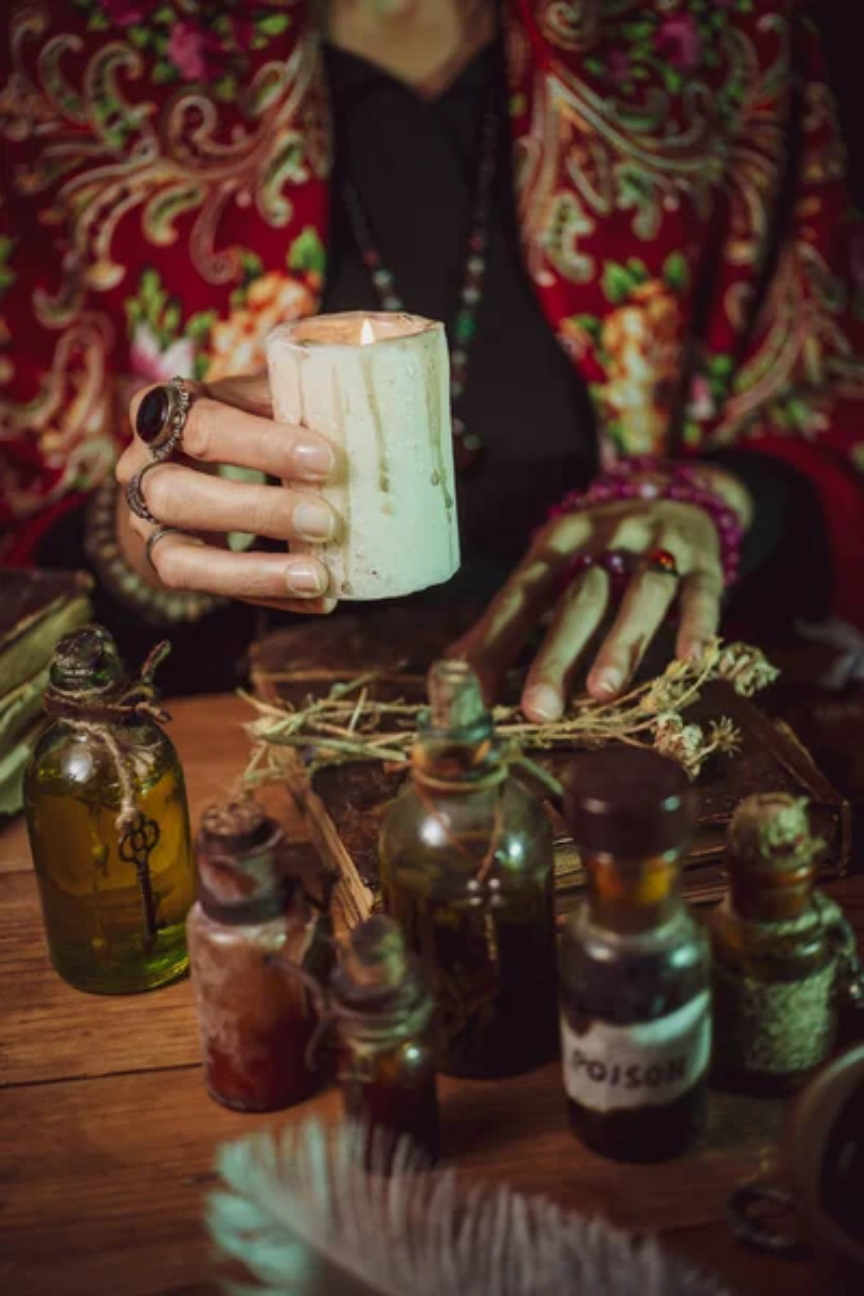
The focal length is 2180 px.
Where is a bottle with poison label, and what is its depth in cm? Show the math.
Position in the image: (633, 962)
Edges: (625, 750), (638, 1161)
Apparent span = √((638 - 625)² + (1161 - 750)²) = 411 px
Actual span ≈ 11.8 cm
Distance = focal length · actual span / apparent span = 2180 · 11.8 / 411 = 62.6 cm
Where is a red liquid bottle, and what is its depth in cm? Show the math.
Position in the image: (253, 962)
Edges: (240, 802), (264, 1111)
Apparent span = √((264 - 240)² + (1111 - 802)²) = 310 px
Actual span ≈ 9.4 cm
Distance = focal length · actual span / apparent span = 2180 · 9.4 / 310 = 66.1 cm
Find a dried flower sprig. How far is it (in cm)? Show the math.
Position in the image: (579, 726)
Edges: (251, 735), (774, 679)
Apparent span = √((774 - 251)² + (735 - 679)²) = 526 px
Actual span ≈ 19.8 cm
Distance = focal length · actual span / apparent span = 2180 · 19.8 / 526 = 82.1 cm
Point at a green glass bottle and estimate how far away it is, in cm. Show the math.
Position in the image: (476, 886)
Edges: (441, 662), (502, 1072)
Apparent span = √((502 - 441)² + (1072 - 662)²) = 415 px
Actual span ≈ 12.7 cm
Distance = focal length · actual span / apparent span = 2180 · 12.7 / 415 = 66.7 cm
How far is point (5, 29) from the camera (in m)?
1.104
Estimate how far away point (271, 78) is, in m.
1.124
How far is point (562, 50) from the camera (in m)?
1.150
